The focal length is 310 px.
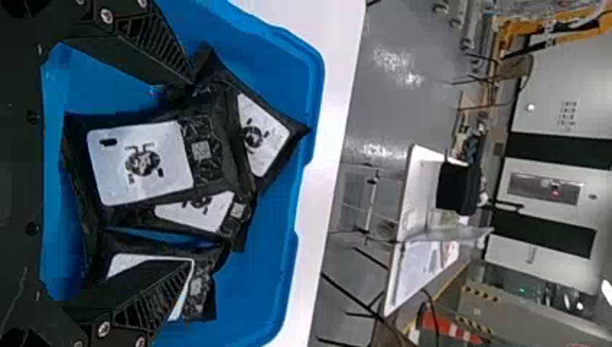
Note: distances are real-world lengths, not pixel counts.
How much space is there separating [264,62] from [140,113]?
132 millimetres

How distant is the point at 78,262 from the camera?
25.4cm

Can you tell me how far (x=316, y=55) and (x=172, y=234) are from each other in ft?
0.76

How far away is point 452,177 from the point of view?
1277 mm

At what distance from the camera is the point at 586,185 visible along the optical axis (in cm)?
729.1

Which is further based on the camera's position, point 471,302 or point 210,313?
point 471,302

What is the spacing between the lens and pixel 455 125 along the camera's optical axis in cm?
422.6

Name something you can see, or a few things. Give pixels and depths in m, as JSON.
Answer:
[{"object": "black packet", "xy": [140, 164], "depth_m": 0.243}]

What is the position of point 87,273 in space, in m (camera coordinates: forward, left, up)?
(0.242, 0.171, -0.079)

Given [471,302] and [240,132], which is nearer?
[240,132]

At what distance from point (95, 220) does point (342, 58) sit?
401 millimetres

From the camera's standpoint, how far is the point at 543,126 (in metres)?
7.32

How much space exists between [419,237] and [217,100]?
1.00 meters

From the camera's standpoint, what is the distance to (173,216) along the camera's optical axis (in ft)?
0.91

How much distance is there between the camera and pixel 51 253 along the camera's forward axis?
0.24 meters

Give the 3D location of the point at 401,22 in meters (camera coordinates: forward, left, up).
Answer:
(2.425, -0.746, 1.171)

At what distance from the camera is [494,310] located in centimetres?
688.1

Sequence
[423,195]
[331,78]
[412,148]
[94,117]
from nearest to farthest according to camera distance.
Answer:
[94,117] → [331,78] → [412,148] → [423,195]
